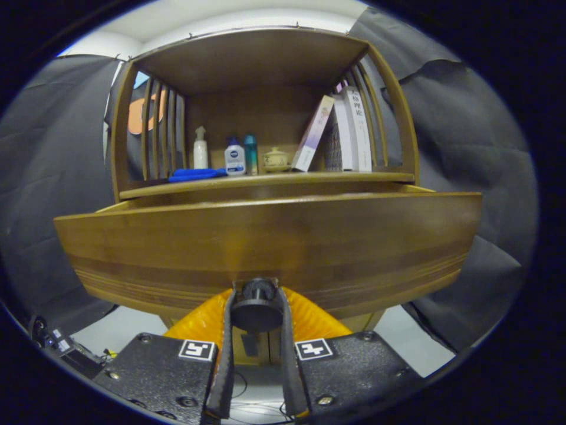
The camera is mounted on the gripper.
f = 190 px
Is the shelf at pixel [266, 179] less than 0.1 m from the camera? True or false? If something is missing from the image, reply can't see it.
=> False.
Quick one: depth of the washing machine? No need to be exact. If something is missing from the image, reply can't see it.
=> can't see it
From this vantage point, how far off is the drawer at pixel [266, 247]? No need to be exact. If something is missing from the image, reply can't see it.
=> 0.13 m.
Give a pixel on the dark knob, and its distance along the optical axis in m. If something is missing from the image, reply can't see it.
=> [254, 306], 0.09 m
